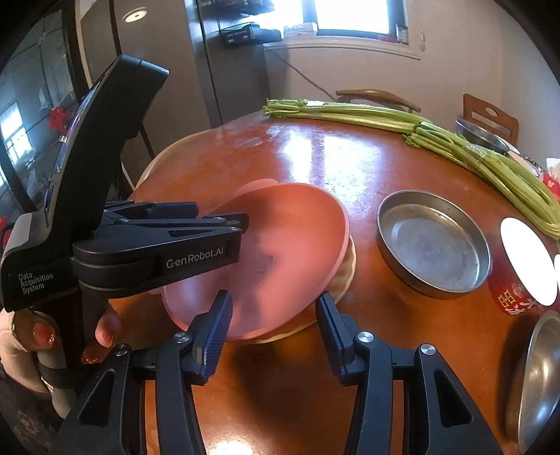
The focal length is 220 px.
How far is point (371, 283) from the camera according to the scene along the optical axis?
16.7 cm

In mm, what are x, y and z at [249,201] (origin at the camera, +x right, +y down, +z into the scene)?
(-26, -36, 202)

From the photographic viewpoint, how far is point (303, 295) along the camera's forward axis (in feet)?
0.460

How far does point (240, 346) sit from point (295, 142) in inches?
13.66

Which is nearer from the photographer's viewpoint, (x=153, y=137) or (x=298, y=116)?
(x=298, y=116)

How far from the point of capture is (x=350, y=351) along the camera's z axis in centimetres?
7.0

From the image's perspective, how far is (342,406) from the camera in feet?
0.348

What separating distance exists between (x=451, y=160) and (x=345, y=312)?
0.387 meters

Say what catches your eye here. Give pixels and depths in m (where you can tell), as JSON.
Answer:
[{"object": "round metal pan", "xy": [434, 245], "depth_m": 0.182}, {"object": "steel bowl", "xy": [536, 382]}]

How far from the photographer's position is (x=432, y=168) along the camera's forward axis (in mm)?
283

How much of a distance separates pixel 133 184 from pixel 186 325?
162.3cm

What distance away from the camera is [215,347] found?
0.261ft

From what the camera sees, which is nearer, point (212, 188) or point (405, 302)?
point (405, 302)

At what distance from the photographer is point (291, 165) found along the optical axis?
0.311 metres

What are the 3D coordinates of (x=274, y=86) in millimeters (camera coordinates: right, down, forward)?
(-11, -964, 1114)

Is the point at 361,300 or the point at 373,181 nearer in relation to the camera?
the point at 361,300

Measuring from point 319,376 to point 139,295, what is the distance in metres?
0.181

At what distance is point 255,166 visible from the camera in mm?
318
